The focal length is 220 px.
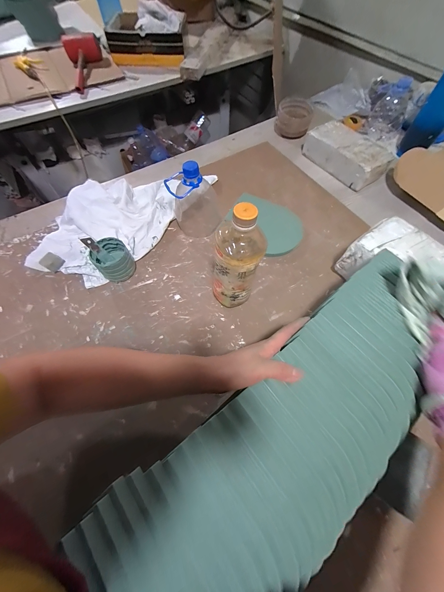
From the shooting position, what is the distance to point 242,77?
1.280 metres

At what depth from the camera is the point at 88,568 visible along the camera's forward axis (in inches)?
8.14

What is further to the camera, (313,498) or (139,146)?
(139,146)

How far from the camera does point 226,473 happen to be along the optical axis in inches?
9.16

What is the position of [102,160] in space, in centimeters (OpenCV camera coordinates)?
(-73.4, -83.2, 138.7)

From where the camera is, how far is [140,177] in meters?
0.641

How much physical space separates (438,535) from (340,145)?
693 millimetres

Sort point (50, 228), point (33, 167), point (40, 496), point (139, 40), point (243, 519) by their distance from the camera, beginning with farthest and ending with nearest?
point (33, 167)
point (139, 40)
point (50, 228)
point (40, 496)
point (243, 519)

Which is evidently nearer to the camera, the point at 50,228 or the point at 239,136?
the point at 50,228

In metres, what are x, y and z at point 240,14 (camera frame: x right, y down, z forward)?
(0.092, -1.371, 1.096)

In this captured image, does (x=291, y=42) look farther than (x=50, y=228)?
Yes

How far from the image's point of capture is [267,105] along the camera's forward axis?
123.6 centimetres

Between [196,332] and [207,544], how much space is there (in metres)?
0.261

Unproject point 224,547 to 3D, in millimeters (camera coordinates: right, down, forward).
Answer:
(3, 232, 208)

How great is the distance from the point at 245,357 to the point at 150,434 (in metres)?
0.202

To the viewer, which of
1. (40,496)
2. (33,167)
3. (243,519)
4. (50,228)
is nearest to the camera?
(243,519)

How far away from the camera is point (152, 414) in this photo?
0.346 m

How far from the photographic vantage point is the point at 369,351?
0.284 metres

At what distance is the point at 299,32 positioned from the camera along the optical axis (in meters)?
0.966

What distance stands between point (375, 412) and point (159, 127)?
1.721 metres

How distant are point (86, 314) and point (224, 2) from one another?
5.517 feet

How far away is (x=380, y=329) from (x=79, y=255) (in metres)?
0.550

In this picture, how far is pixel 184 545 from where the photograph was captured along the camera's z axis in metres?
0.208
